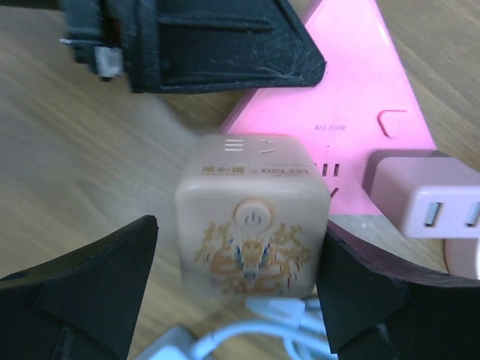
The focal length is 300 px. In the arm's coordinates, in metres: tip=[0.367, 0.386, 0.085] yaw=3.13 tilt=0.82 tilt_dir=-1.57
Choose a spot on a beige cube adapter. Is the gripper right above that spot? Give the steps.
Beige cube adapter: pixel (252, 196)
Where the gripper would land: (231, 220)
Error right in the image: about 0.010 m
Error up in the image: about 0.016 m
Image right, in the arm's axes = (cos(yaw), sin(yaw)) = (cos(3.13), sin(3.13)) = (-1.000, 0.012)
Image up, in the arm's axes = (-sin(yaw), cos(yaw)) = (-0.012, -1.000)
Move = error right * image right + error up * image up = 0.010 * (-1.000, 0.012) + 0.016 * (-0.012, -1.000) = (-0.010, -0.016) m
Goal = tip + move = (0.367, 0.386) + (-0.010, -0.016) = (0.357, 0.370) m
Length of the move = sqrt((-0.010)^2 + (-0.016)^2) = 0.019 m
Lined up (within 0.02 m)? 0.019 < 0.02, so yes
